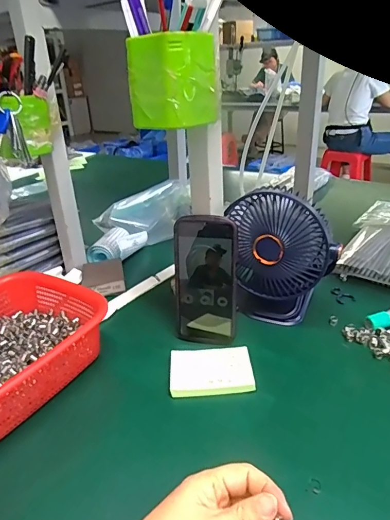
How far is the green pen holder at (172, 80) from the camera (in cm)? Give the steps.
Edge pixels: (172, 31), (172, 129)
Physical size ≈ 9.7 cm
Apparent size = 129 − 31 = 98 px
Focal length ≈ 400 px
Depth = focal length × physical size ÷ apparent size = 400 × 9.7 ÷ 98 = 39.6 cm
